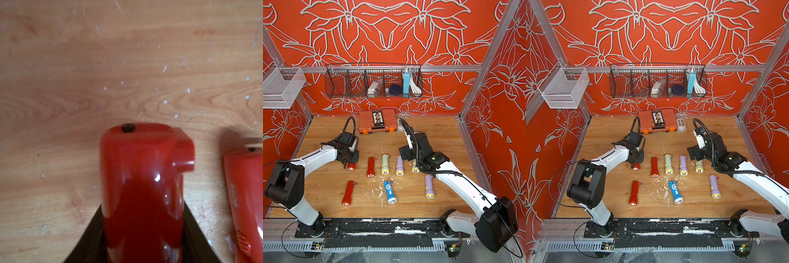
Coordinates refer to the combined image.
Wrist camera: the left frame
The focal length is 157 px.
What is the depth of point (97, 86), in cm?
16.3
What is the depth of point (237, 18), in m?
0.17
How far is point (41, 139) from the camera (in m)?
0.16
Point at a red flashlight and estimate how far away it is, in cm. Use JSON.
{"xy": [141, 176], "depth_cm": 5.8}
